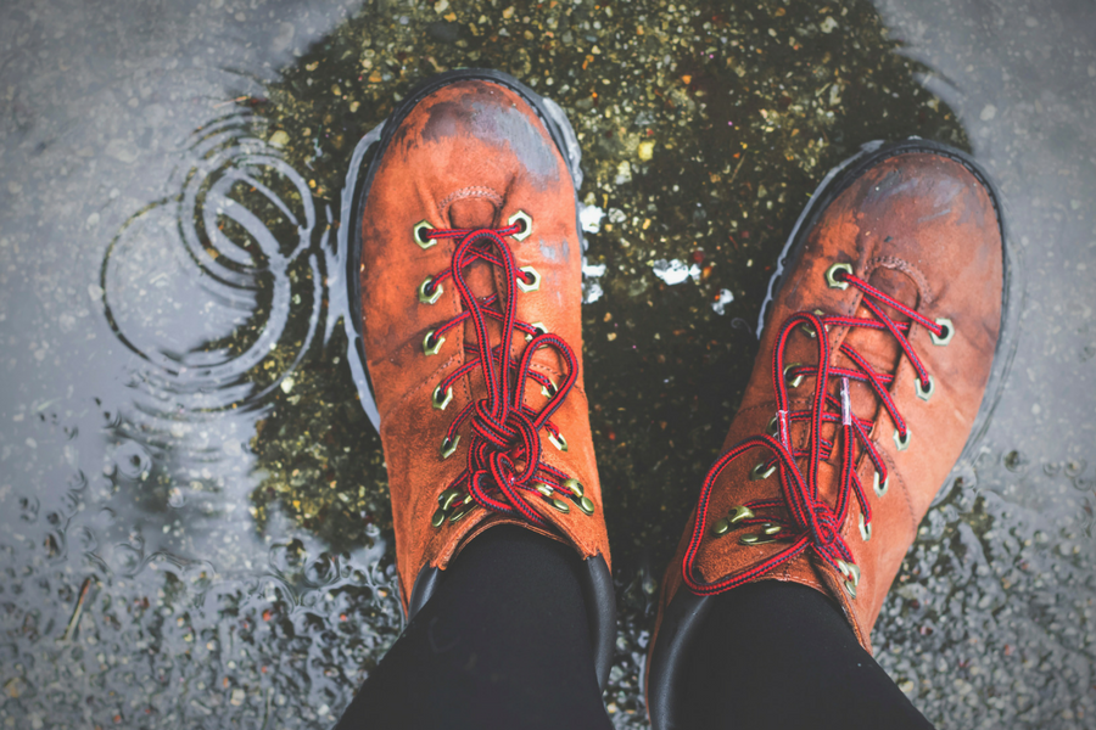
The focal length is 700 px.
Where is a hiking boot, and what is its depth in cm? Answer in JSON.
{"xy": [480, 332], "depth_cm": 28.9}
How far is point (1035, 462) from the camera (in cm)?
33.5
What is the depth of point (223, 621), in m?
0.333
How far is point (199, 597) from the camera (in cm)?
33.3
